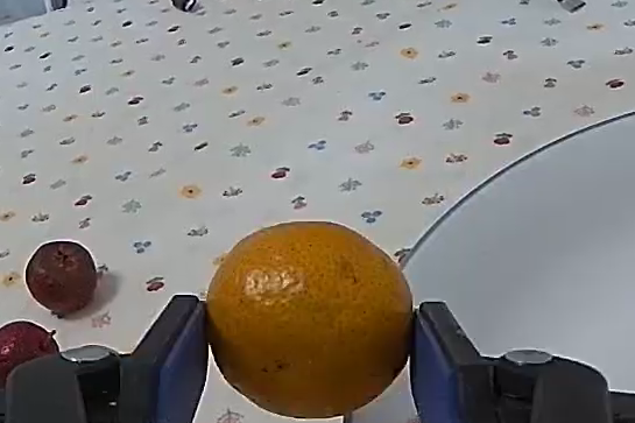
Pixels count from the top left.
How wide is the large orange near (304, 305), so I know how far to open the claw in cm?
Answer: 3.0
Which of the large orange near (304, 305) and the smooth white plate is at the greater distance from the camera?
Answer: smooth white plate
